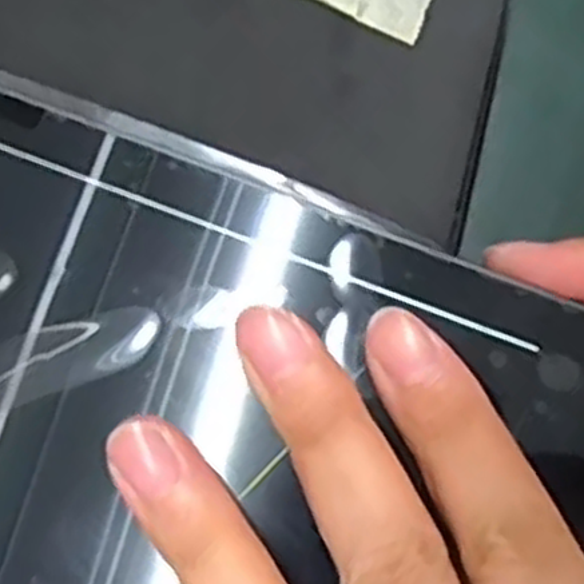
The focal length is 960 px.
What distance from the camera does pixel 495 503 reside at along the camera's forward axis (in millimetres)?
142

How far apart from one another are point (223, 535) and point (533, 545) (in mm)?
47

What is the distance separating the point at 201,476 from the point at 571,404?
6.4 centimetres

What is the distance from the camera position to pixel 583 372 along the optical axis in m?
0.165

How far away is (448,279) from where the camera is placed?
0.170 m

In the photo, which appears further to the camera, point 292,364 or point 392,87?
point 392,87

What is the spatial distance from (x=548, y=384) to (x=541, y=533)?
0.034 metres

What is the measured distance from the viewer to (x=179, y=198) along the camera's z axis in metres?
0.175

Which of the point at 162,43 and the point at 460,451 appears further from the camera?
the point at 162,43

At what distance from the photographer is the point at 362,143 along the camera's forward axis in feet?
0.604

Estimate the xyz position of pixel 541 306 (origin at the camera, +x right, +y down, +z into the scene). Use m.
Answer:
(0.044, 0.003, 0.168)

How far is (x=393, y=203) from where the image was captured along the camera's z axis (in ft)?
0.594

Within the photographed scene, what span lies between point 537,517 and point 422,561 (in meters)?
0.018

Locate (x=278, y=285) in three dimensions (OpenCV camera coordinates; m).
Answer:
(-0.002, -0.001, 0.171)

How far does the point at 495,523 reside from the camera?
14.0cm

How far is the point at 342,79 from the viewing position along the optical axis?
18.7 cm

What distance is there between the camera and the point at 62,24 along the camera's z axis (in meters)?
0.192

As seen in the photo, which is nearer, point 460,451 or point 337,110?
point 460,451

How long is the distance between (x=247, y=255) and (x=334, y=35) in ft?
0.165

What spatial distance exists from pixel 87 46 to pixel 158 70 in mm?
15

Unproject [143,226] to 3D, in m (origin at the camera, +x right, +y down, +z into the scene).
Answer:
(-0.026, -0.012, 0.174)
